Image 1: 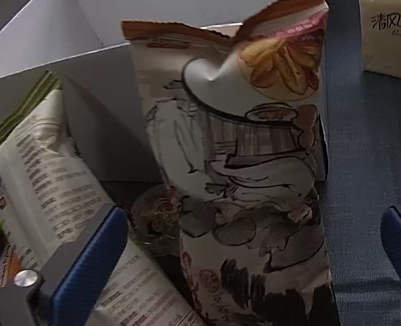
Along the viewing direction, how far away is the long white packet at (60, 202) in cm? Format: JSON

{"value_cm": 13.8}

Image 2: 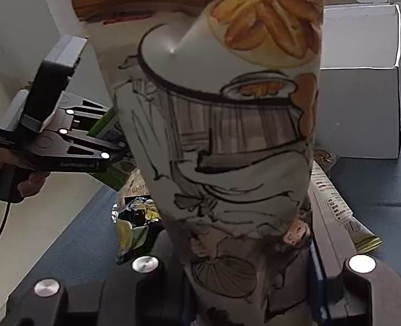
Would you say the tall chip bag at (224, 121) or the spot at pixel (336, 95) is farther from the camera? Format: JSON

{"value": "spot at pixel (336, 95)"}

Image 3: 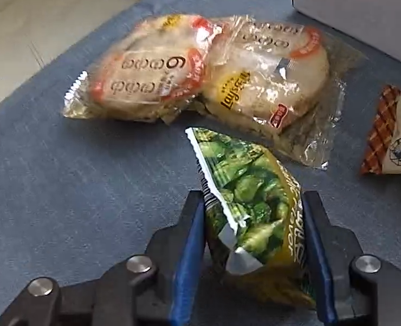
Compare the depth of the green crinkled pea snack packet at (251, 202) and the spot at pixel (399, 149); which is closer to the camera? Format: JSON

{"value": "green crinkled pea snack packet at (251, 202)"}

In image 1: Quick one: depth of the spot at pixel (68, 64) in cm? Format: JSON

{"value_cm": 16.0}

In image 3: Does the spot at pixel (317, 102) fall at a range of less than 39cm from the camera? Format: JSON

{"value": true}

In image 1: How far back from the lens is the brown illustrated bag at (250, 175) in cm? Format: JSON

{"value_cm": 11.1}

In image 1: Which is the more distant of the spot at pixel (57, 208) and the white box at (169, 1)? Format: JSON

{"value": "white box at (169, 1)"}

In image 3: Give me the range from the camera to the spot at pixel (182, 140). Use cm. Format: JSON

{"value_cm": 17.7}

